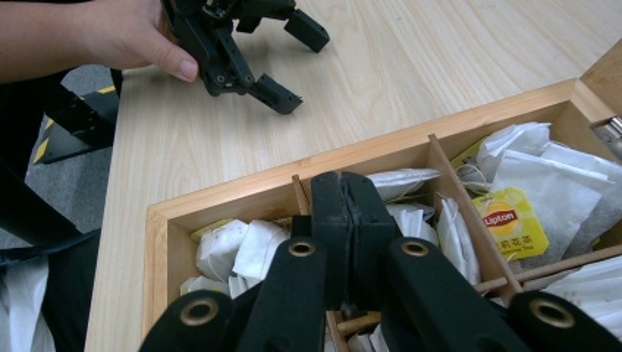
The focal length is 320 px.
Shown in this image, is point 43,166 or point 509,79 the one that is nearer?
point 509,79

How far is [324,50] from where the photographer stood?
1.035ft

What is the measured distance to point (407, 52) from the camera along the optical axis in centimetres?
29.3

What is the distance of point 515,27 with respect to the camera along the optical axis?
284 mm

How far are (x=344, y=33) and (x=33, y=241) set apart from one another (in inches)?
18.44

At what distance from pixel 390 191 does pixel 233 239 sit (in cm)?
8.5

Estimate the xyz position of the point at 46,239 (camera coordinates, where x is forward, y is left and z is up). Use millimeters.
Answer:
(416, 347, -83)

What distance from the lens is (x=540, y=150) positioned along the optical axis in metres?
0.146

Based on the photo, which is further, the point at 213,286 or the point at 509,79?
the point at 509,79

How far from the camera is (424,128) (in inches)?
6.27

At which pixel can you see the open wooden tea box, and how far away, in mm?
[242, 194], 159 mm

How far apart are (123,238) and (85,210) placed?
104.5cm

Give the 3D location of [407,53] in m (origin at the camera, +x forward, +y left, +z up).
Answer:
(0.292, -0.090, 0.114)

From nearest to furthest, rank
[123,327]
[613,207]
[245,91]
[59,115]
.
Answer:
[613,207], [123,327], [245,91], [59,115]

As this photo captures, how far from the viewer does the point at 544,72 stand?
253 mm

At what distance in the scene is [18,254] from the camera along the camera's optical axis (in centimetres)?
30.1

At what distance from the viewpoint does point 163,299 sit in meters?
0.138

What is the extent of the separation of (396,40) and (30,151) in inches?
54.28

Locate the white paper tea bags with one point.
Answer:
(242,248)
